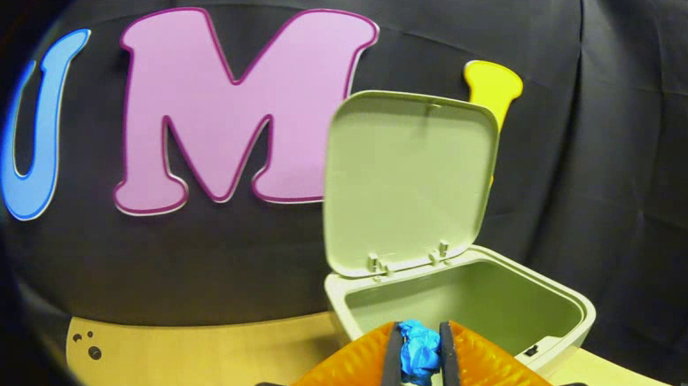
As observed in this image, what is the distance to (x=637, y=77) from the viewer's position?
365mm

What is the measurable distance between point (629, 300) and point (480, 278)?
587 millimetres

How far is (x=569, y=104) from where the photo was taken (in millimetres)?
548

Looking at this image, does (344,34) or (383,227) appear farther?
(344,34)

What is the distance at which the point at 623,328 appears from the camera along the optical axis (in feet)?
1.262

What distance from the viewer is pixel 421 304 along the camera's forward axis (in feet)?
1.009

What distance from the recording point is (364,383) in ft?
0.261

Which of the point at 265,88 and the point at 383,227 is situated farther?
the point at 265,88

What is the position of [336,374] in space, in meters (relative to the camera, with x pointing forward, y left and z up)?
(0.087, 0.008, -0.077)

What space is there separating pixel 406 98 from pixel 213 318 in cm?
53.1

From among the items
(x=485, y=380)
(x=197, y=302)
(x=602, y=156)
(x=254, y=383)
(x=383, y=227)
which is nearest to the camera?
(x=485, y=380)

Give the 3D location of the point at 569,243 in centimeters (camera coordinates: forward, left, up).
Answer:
(59.5, -61.9, -16.5)

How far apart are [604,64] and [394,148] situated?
0.758 m

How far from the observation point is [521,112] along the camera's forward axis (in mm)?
486

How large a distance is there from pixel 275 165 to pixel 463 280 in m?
0.296

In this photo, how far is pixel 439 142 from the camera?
0.258 metres

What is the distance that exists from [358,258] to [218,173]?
0.227 metres

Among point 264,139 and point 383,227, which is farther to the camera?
point 264,139

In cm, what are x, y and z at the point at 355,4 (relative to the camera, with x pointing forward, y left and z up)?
(32.6, 0.5, 30.5)

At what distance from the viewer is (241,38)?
301 mm

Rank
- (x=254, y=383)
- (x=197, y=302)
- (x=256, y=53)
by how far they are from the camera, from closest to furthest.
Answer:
(x=256, y=53) < (x=254, y=383) < (x=197, y=302)

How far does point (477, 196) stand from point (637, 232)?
1.847 feet

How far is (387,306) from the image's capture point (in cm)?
28.7
